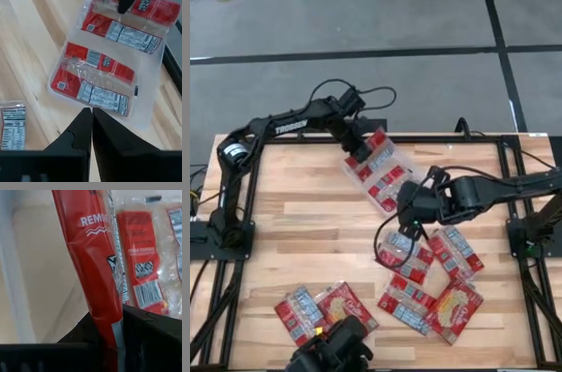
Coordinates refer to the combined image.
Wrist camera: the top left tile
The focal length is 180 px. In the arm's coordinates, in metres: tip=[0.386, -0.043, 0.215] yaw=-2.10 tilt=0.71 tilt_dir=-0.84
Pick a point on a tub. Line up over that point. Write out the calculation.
Tub: pixel (144, 109)
Spot straight below the gripper: (49, 132)
Gap right in the picture ≈ 0.201 m
Gap up in the picture ≈ 0.053 m
Picture right, in the arm's axes = (cos(yaw), sin(yaw)) = (cos(-2.10), sin(-2.10)) = (-0.505, -0.863)
Picture up, in the arm's axes = (-sin(yaw), cos(yaw)) = (0.863, -0.505)
Move = gap right × picture right + gap up × picture up = 0.201 × (-0.505, -0.863) + 0.053 × (0.863, -0.505) = (-0.056, -0.200) m
New position = tip + move = (0.386, -0.043) + (-0.056, -0.200) = (0.330, -0.243) m
Distance to move = √((-0.056)² + (-0.200)²) = 0.208 m
Lined up before the move (within 0.02 m)? 0.208 ≥ 0.02, so no
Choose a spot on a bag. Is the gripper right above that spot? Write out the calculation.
Bag: pixel (95, 81)
Spot straight below the gripper: (49, 132)
Gap right in the picture ≈ 0.085 m
Gap up in the picture ≈ 0.100 m
Picture right, in the arm's axes = (cos(yaw), sin(yaw)) = (cos(-2.10), sin(-2.10)) = (-0.505, -0.863)
Picture up, in the arm's axes = (-sin(yaw), cos(yaw)) = (0.863, -0.505)
Move = gap right × picture right + gap up × picture up = 0.085 × (-0.505, -0.863) + 0.100 × (0.863, -0.505) = (0.043, -0.124) m
New position = tip + move = (0.386, -0.043) + (0.043, -0.124) = (0.429, -0.167) m
Distance to move = √(0.043² + (-0.124)²) = 0.131 m
Lined up (within 0.02 m)? 0.131 ≥ 0.02, so no
